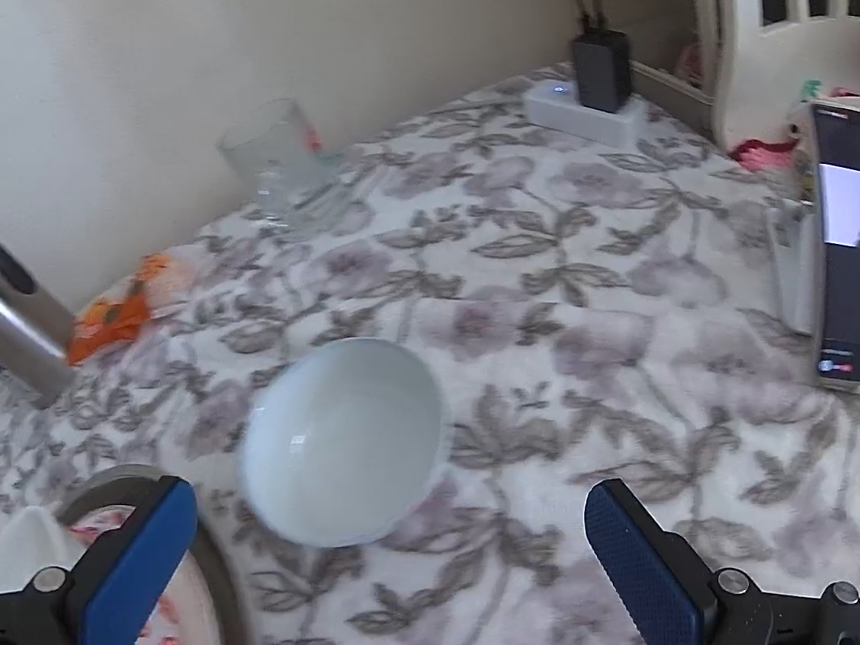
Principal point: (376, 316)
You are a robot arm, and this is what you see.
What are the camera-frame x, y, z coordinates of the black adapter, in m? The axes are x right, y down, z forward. (0.167, -0.228, 0.287)
